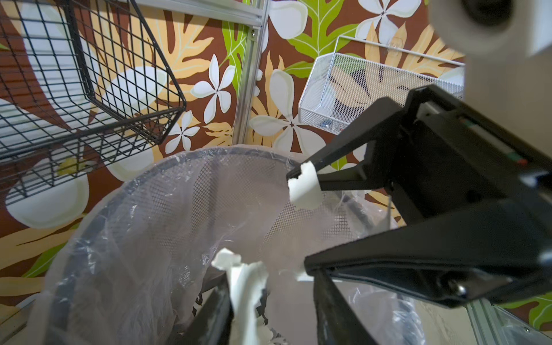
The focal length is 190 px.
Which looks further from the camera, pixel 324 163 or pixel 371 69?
pixel 371 69

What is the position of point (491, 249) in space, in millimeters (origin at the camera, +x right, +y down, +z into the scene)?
(69, 23, 62)

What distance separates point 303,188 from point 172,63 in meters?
0.337

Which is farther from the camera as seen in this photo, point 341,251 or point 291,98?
point 291,98

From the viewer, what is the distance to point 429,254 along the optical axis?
69mm

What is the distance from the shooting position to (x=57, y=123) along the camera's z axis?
23.5cm

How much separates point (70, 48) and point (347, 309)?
0.324 meters

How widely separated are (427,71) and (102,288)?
51.9 cm

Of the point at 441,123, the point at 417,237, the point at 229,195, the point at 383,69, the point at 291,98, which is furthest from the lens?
the point at 291,98

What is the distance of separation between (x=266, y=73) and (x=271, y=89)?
41 mm

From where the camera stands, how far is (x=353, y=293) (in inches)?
5.96

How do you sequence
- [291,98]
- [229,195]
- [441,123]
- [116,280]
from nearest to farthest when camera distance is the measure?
1. [441,123]
2. [116,280]
3. [229,195]
4. [291,98]

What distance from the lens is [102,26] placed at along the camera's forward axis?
0.231 meters

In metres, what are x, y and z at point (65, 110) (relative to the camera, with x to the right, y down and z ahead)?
(-0.251, -0.068, 0.231)

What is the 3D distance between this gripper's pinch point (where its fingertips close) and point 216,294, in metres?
0.031

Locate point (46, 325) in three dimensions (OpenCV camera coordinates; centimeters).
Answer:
(-10.3, 6.5, 8.7)

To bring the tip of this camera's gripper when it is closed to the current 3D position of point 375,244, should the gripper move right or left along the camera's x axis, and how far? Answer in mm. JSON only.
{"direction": "right", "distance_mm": 41}

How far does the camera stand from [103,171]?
12.23 inches

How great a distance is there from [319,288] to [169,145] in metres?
0.416

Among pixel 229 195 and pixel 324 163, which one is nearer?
pixel 324 163

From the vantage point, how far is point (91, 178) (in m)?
0.298

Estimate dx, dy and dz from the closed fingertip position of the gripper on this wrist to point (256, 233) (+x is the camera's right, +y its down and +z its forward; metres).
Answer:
(-0.027, 0.035, 0.186)

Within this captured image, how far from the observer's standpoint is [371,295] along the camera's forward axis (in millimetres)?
146

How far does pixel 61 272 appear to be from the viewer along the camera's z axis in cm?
10.2

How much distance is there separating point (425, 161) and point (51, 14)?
334mm

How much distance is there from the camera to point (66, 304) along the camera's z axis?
0.095m

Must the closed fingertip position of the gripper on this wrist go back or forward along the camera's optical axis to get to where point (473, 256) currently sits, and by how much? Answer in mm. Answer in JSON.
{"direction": "back", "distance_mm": 32}
